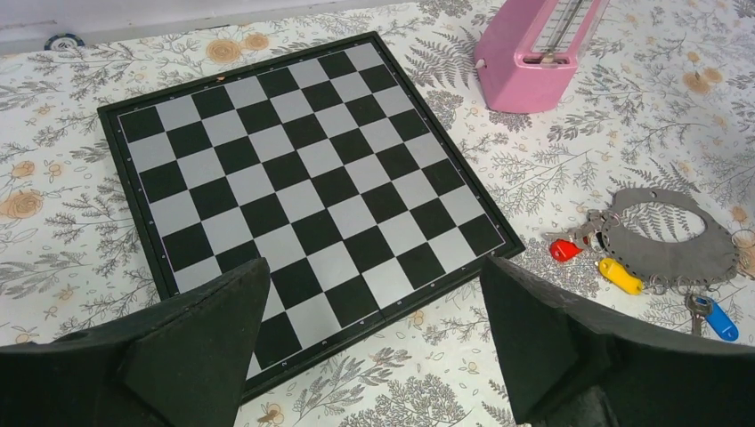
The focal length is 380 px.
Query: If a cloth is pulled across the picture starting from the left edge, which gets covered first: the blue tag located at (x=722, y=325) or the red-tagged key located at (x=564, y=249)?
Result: The red-tagged key.
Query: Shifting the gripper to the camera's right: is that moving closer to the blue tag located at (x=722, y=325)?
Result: Yes.
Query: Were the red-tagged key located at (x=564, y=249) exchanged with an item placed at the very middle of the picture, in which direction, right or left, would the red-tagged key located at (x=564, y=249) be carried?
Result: Left.
